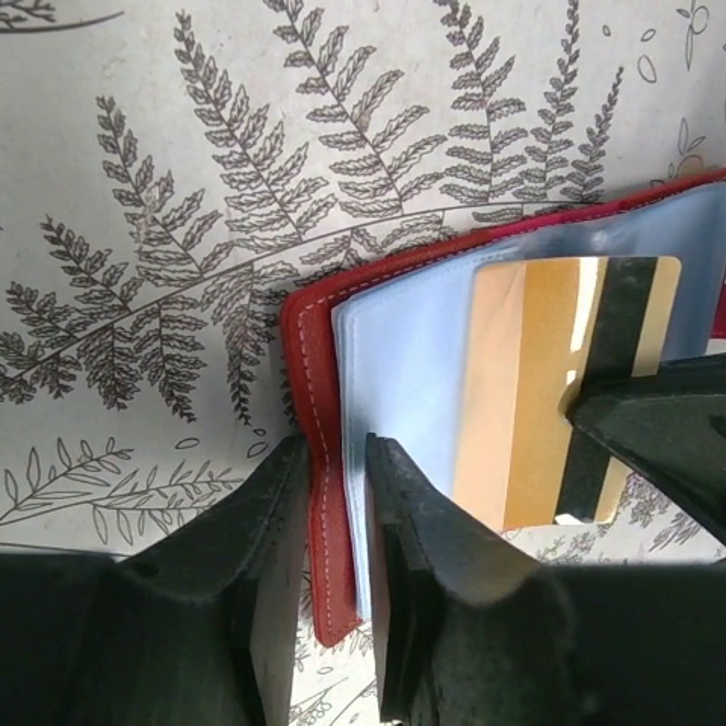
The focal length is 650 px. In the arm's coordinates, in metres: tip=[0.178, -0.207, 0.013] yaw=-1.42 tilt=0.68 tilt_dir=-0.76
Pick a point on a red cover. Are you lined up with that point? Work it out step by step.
Red cover: pixel (309, 378)
Going straight down, the gripper lands at: (338, 451)
Gap right in the picture ≈ -0.007 m
Gap up in the picture ≈ 0.020 m
Picture right, in the arm's axes = (cos(yaw), sin(yaw)) = (cos(-1.42), sin(-1.42)) = (0.150, -0.989)
Picture up, in the arm's axes = (-sin(yaw), cos(yaw)) = (0.989, 0.150)
Move = gap right × picture right + gap up × picture up = -0.007 × (0.150, -0.989) + 0.020 × (0.989, 0.150) = (0.019, 0.010) m
New position = tip + move = (0.178, -0.207) + (0.019, 0.010) = (0.197, -0.197) m
Length of the move = √(0.019² + 0.010²) = 0.021 m
Lined up (within 0.02 m)? 0.021 ≥ 0.02, so no
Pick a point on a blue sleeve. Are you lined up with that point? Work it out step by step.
Blue sleeve: pixel (400, 378)
Going straight down, the gripper lands at: (338, 451)
Gap right in the picture ≈ 0.016 m
Gap up in the picture ≈ 0.015 m
Picture right, in the arm's axes = (cos(yaw), sin(yaw)) = (cos(-1.42), sin(-1.42)) = (0.150, -0.989)
Picture up, in the arm's axes = (-sin(yaw), cos(yaw)) = (0.989, 0.150)
Move = gap right × picture right + gap up × picture up = 0.016 × (0.150, -0.989) + 0.015 × (0.989, 0.150) = (0.017, -0.014) m
New position = tip + move = (0.178, -0.207) + (0.017, -0.014) = (0.195, -0.221) m
Length of the move = √(0.017² + (-0.014)²) = 0.022 m
Lined up (within 0.02 m)? 0.022 ≥ 0.02, so no
